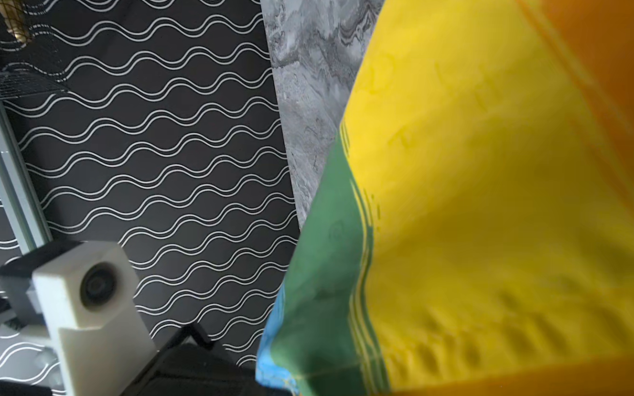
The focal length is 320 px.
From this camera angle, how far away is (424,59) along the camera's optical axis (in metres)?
0.095

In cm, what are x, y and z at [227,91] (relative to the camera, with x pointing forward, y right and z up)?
(55.6, -15.2, 16.8)

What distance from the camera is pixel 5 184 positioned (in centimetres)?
43.6

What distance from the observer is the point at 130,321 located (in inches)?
6.58

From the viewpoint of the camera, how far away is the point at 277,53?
46.3 cm

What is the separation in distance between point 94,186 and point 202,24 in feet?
0.962

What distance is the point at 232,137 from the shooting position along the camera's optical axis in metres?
0.568

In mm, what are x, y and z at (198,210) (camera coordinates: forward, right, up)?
(561, -207, -22)

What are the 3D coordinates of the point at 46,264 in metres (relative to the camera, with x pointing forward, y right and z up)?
(0.140, -0.118, -0.028)

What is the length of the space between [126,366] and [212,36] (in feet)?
1.652

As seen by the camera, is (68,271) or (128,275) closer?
(68,271)

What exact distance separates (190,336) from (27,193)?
41.8cm

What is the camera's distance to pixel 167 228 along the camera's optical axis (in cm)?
54.5

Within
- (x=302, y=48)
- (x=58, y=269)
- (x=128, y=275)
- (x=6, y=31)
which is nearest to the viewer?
(x=58, y=269)

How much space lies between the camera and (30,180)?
46.7 cm

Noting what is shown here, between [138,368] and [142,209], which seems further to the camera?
[142,209]

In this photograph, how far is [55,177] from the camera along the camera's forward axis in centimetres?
47.9

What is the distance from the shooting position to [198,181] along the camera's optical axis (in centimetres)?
55.5

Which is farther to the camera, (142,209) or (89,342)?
(142,209)

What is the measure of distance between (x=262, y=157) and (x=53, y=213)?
327mm

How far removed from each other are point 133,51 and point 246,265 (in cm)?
37.4

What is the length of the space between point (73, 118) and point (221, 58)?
0.236 meters

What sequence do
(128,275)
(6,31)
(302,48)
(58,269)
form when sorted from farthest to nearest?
(6,31) > (302,48) > (128,275) > (58,269)
